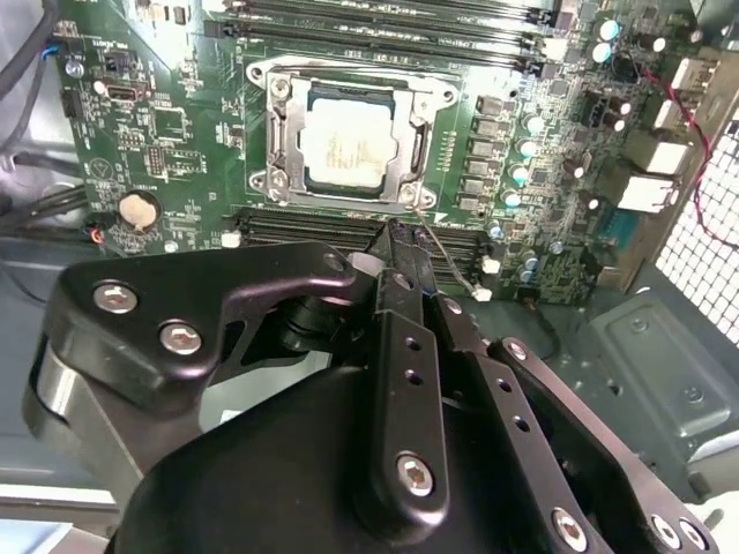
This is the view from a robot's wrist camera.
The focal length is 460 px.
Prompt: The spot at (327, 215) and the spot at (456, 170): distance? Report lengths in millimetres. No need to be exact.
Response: ~75 millimetres

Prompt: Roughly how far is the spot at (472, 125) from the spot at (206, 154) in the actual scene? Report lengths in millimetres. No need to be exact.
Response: ~140 millimetres

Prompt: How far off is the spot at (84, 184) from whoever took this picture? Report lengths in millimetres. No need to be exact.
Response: ~250 millimetres

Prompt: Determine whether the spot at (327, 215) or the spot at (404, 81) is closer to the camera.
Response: the spot at (404, 81)

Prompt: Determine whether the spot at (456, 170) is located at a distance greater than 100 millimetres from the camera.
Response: yes

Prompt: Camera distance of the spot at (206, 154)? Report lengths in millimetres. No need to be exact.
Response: ~241 millimetres

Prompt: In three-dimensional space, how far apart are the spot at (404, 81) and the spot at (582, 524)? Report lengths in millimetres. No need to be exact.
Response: ~202 millimetres

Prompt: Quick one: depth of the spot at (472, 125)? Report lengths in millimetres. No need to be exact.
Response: ~232 millimetres

